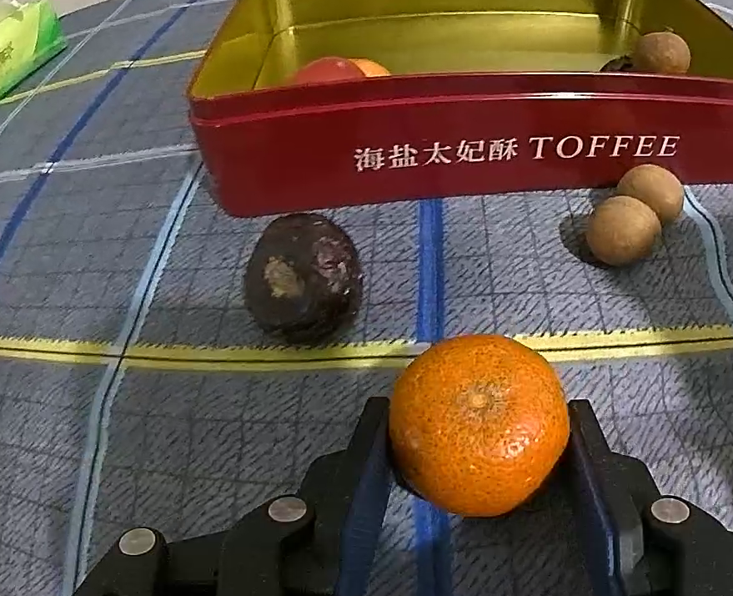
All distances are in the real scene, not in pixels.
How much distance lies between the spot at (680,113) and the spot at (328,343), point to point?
14.8cm.
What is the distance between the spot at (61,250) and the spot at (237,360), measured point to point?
11.4cm.
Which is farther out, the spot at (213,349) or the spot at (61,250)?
The spot at (61,250).
